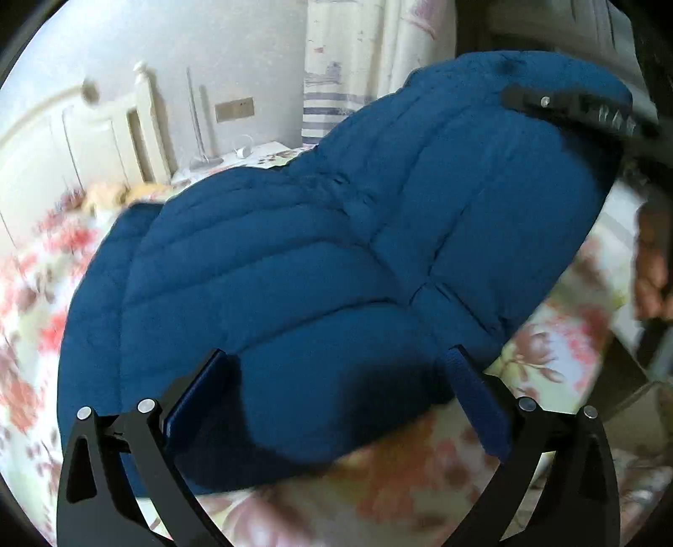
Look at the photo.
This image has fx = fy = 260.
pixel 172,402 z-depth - 7 centimeters
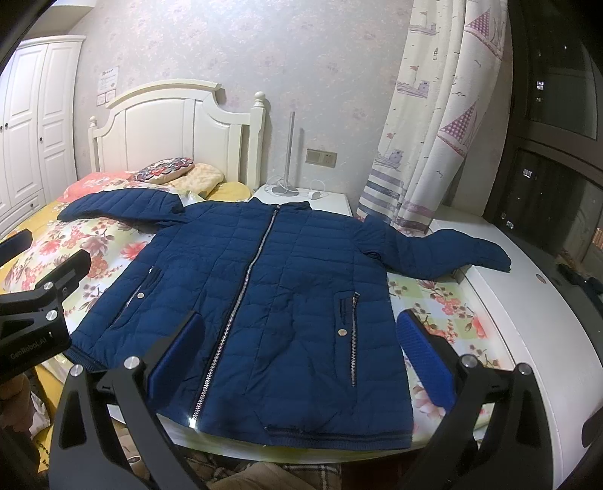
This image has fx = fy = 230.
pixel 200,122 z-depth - 117 centimeters
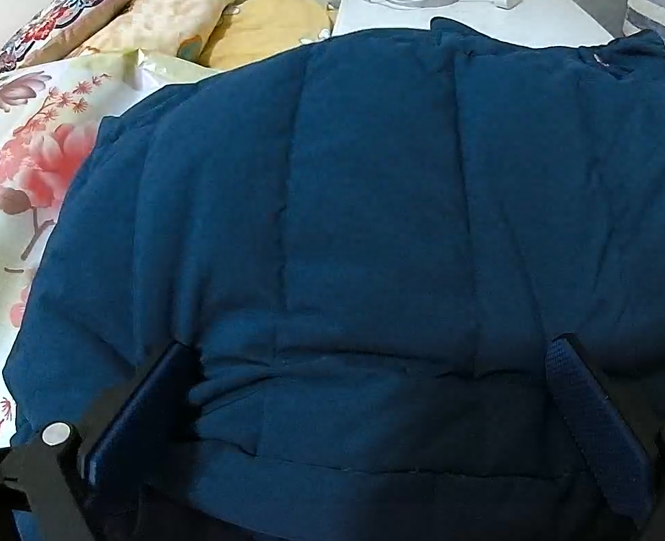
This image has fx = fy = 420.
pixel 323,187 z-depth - 11 centimeters
